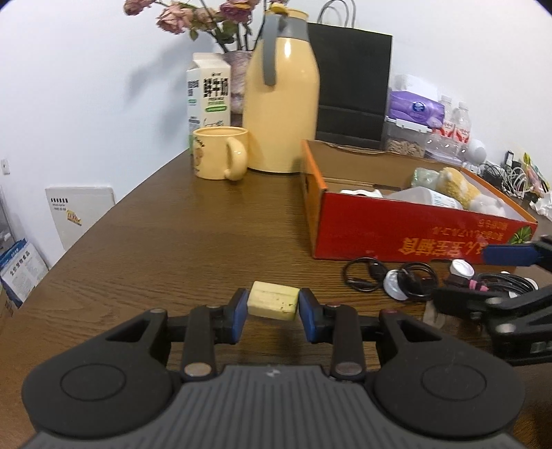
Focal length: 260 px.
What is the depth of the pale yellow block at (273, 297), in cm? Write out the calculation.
Actual size ~ 2.3 cm
Endpoints: (270, 319), (276, 283)
Size in pixels = sqrt((276 - 270)**2 + (319 - 283)**2) = 36 px
Distance = focal length * actual size / size in pixels = 260 * 2.3 / 36 = 16.6 cm
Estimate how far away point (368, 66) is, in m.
0.455
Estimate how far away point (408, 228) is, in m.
0.218
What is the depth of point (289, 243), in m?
0.267
